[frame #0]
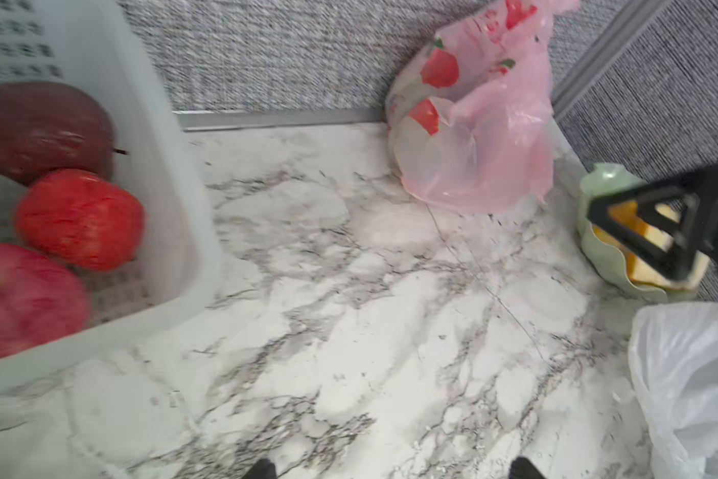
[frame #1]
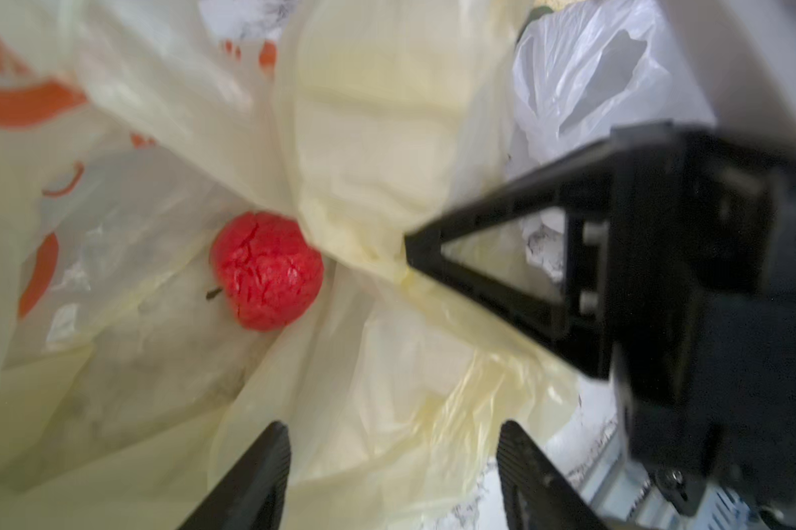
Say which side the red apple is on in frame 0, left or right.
left
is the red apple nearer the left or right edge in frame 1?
left
